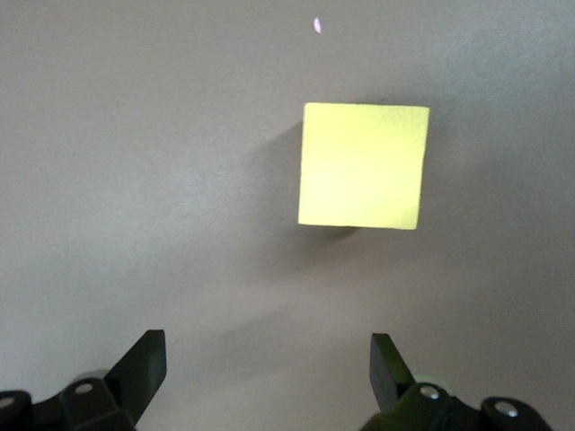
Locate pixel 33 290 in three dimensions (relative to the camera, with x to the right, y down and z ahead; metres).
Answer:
(-0.199, 0.055, 0.268)

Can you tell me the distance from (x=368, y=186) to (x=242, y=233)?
10.7 centimetres

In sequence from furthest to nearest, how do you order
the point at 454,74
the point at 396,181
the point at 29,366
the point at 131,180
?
the point at 29,366 → the point at 131,180 → the point at 454,74 → the point at 396,181

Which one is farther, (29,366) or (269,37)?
(29,366)

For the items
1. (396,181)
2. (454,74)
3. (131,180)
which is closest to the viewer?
(396,181)

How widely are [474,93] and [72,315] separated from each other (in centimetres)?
33.1

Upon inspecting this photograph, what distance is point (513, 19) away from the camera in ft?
0.697

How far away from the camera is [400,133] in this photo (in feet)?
0.557

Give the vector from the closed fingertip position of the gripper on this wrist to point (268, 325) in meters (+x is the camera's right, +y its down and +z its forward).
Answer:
(-0.006, 0.017, 0.094)

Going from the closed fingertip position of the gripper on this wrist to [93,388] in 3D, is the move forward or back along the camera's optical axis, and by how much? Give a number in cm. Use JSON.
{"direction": "back", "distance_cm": 6.0}

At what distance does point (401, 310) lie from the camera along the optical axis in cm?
24.9

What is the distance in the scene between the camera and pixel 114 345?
271 millimetres

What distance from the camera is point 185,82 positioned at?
0.764 ft

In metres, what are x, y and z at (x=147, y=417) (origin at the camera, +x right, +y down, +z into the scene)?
(-0.116, 0.161, 0.280)

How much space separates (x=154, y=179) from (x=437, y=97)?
0.650 feet

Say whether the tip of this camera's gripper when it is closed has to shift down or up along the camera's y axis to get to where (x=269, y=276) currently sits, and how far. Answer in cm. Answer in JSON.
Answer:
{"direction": "up", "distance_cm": 2.1}

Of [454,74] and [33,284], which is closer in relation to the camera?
[454,74]

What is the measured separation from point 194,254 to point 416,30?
211mm

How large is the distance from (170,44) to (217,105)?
1.98 inches

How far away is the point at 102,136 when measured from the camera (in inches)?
9.58

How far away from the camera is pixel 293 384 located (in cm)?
26.6

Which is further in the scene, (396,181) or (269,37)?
(269,37)

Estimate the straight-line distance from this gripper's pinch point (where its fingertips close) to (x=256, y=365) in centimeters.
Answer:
11.3

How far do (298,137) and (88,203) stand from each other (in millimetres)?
160

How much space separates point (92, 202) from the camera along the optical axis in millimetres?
252

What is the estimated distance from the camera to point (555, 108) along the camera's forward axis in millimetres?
219

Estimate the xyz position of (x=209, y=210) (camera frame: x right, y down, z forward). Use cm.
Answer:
(-5.7, -0.6, 24.7)
